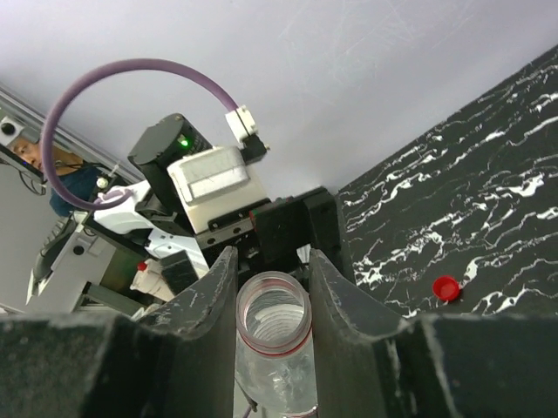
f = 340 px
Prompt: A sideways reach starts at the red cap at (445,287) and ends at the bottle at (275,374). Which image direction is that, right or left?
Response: left

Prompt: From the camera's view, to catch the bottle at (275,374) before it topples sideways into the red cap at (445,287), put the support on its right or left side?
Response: right

